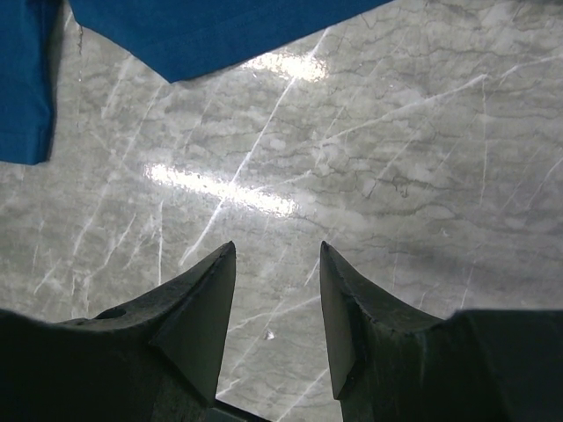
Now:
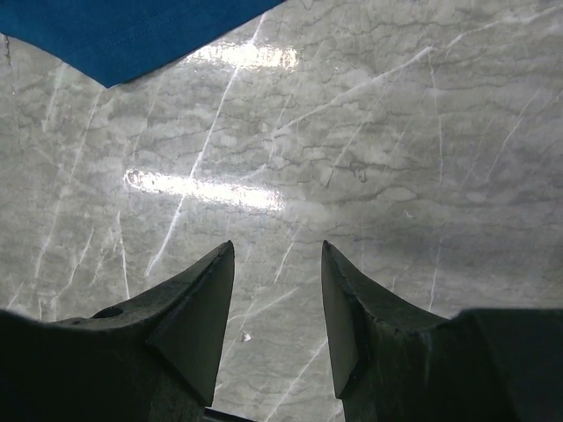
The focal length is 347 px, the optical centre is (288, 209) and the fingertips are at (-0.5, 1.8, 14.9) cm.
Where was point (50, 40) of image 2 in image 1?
[124, 33]
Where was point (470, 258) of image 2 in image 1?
[501, 282]
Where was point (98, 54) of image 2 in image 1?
[167, 52]
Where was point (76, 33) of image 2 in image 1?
[148, 30]
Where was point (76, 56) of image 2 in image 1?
[145, 51]
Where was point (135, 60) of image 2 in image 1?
[199, 59]
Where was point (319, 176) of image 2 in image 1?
[361, 187]
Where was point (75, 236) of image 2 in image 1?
[116, 219]
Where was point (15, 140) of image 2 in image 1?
[74, 123]
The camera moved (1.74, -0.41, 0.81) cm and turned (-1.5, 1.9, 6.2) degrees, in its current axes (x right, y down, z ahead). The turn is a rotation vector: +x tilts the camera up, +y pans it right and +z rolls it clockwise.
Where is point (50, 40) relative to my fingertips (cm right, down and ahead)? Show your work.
In image 1: (124, 33)
Lens distortion: small
Corrected for the turn = (124, 33) rotated by (1.5, -1.9, -6.2) degrees = (88, 38)
Disparity in x = 88 − 50 = 38 px
Pixels from centre = 88 − 288 = -200 px
Depth = (focal length × move right − pixels from centre × move ahead) / disparity = (347 × 1.74 − (-200) × 0.81) / 38 = (603.78 − (-162)) / 38 = 765.78 / 38 = 20.2 cm
Right of the camera ≈ -14.1 cm
Down from the camera ≈ -10.0 cm
From the fingertips = (right, down, depth) − fingertips = (-14.1, -10.0, 20.2) − (-0.5, 1.8, 14.9) = (-13.6, -11.8, 5.3) cm
Between the fingers? no
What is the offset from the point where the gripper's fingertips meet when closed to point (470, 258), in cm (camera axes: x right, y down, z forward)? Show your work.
In image 1: (501, 282)
Lens distortion: small, but the point shifts too little to triangulate reliably
Estimated depth ≈ 19.4 cm
Right of the camera = (x − centre x) × depth / focal length = (470 − 288) × 19.4 / 347 = 10.2 cm
Down from the camera = (y − centre y) × depth / focal length = (258 − 209) × 19.4 / 347 = 2.7 cm
From the fingertips = (right, down, depth) − fingertips = (10.2, 2.7, 19.4) − (-0.5, 1.8, 14.9) = (10.7, 0.9, 4.5) cm
Between the fingers? no
